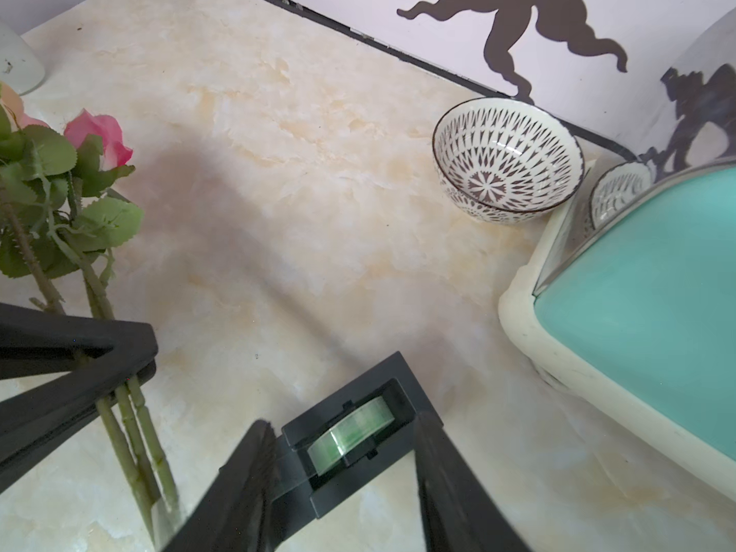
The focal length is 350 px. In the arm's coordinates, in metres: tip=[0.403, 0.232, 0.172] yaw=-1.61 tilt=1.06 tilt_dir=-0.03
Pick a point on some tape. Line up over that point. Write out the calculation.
Tape: at (354, 432)
Going straight down, the gripper lands at: (347, 461)
Gap right in the picture ≈ 0.004 m
Gap up in the picture ≈ 0.011 m
Picture right, in the arm's axes = (cos(yaw), sin(yaw)) = (cos(-1.61), sin(-1.61)) = (-0.039, -0.999)
Picture up, in the arm's axes = (-sin(yaw), cos(yaw)) = (0.999, -0.039)
Move = gap right · picture right + gap up · picture up = 0.004 · (-0.039, -0.999) + 0.011 · (0.999, -0.039) = (0.011, -0.004) m
New position = tip + move = (0.403, 0.232) + (0.011, -0.004) = (0.414, 0.228) m
Distance to move = √(0.011² + (-0.004)²) = 0.012 m
Lined up before the move (within 0.02 m)? 0.012 < 0.02, so yes
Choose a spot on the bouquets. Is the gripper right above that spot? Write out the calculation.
Bouquets: at (38, 172)
Going straight down, the gripper lands at: (347, 461)
Gap right in the picture ≈ -0.180 m
Gap up in the picture ≈ 0.130 m
Picture right, in the arm's axes = (cos(yaw), sin(yaw)) = (cos(-1.61), sin(-1.61)) = (-0.039, -0.999)
Picture up, in the arm's axes = (-sin(yaw), cos(yaw)) = (0.999, -0.039)
Move = gap right · picture right + gap up · picture up = -0.180 · (-0.039, -0.999) + 0.130 · (0.999, -0.039) = (0.137, 0.175) m
New position = tip + move = (0.403, 0.232) + (0.137, 0.175) = (0.540, 0.407) m
Distance to move = √(0.137² + 0.175²) = 0.222 m
Lined up (within 0.02 m)? 0.222 ≥ 0.02, so no
